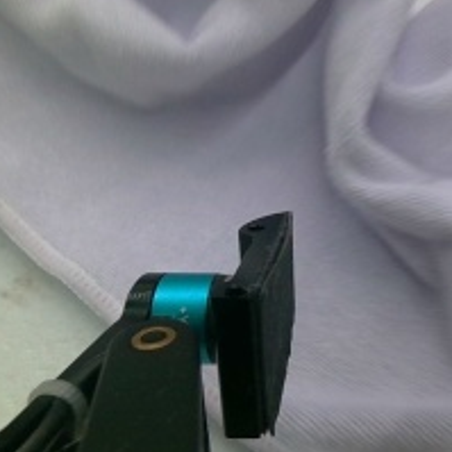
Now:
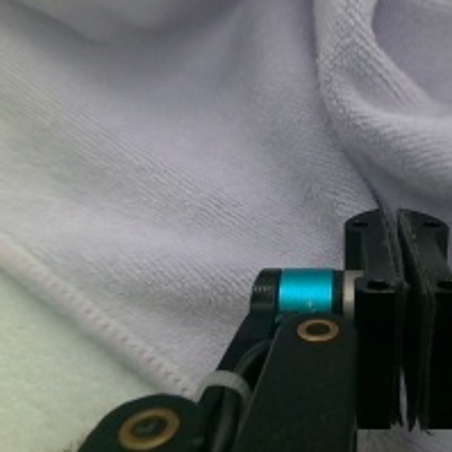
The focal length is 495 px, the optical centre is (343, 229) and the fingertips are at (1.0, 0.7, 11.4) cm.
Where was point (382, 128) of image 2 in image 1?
[379, 192]
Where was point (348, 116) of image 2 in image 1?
[351, 188]
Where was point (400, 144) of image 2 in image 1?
[395, 203]
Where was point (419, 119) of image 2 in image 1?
[408, 185]
